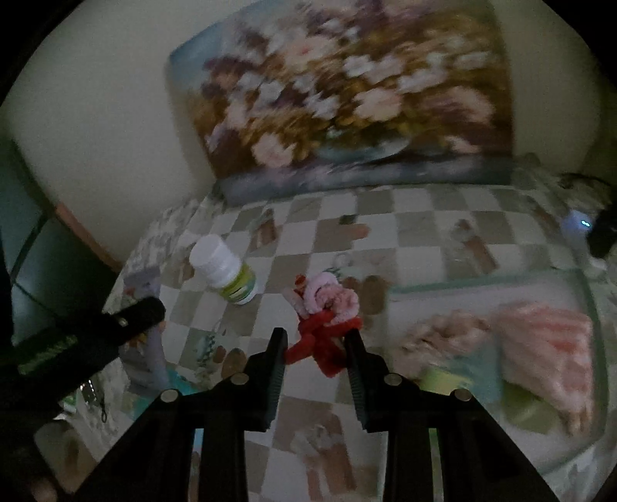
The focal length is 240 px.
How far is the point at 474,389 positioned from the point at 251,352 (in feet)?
0.859

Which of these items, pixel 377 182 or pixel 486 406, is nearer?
pixel 486 406

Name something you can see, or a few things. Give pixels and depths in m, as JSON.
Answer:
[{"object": "white plastic bottle", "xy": [224, 268], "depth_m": 0.279}, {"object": "red-and-pink fuzzy chenille flower", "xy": [324, 321], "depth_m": 0.119}, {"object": "checkered tabletop", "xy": [417, 228], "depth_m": 0.311}]

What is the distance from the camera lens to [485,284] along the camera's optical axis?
215 millimetres

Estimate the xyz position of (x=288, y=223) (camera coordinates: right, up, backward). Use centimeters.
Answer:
(-4.1, 8.3, -40.3)

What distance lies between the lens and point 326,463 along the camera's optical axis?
0.185 m

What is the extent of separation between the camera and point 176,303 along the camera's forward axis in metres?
0.380

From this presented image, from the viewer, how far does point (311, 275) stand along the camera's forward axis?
1.070 ft

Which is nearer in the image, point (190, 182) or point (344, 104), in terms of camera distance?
point (344, 104)

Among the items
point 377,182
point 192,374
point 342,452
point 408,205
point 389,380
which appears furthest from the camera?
point 377,182

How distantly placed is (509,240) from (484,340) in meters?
0.170

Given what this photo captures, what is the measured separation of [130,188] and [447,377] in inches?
38.20

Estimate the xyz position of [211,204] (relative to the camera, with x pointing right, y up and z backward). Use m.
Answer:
(-0.244, 0.163, -0.518)

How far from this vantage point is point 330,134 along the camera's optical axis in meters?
0.348

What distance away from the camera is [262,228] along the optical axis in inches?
16.57

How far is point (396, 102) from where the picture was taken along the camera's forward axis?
281 mm

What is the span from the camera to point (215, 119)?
0.361 meters

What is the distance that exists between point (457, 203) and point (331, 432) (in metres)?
0.362
